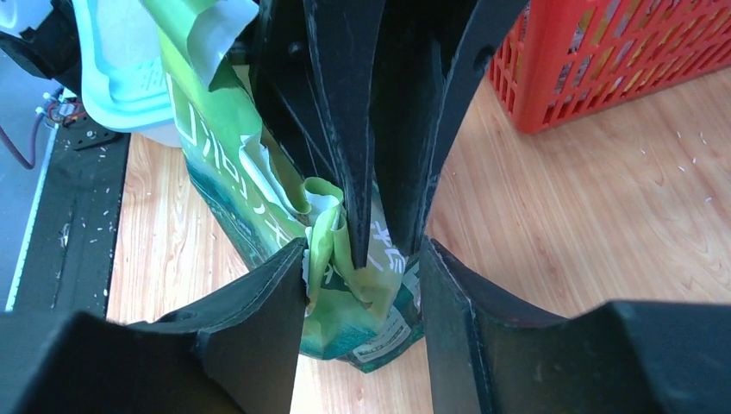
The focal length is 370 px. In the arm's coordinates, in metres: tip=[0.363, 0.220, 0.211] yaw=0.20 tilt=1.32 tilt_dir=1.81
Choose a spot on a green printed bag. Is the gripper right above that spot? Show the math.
Green printed bag: at (353, 331)
Where the gripper would land: (347, 249)
Offset right in the image ≈ -0.007 m
Offset up in the image ≈ -0.025 m
Image right, in the arm's axes = (cos(yaw), sin(yaw)) = (cos(0.20), sin(0.20)) = (0.980, 0.199)
Image up, in the arm's axes = (-sin(yaw), cos(yaw)) = (-0.199, 0.980)
Move = offset right × image right + offset up × image up = -0.007 × (0.980, 0.199) + (-0.025) × (-0.199, 0.980) = (-0.002, -0.026) m
Target = tip + move = (0.363, 0.220) + (-0.002, -0.026) = (0.361, 0.194) m
Length of the move = √((-0.002)² + (-0.026)²) = 0.026 m
Lined up (within 0.02 m)? 0.026 ≥ 0.02, so no
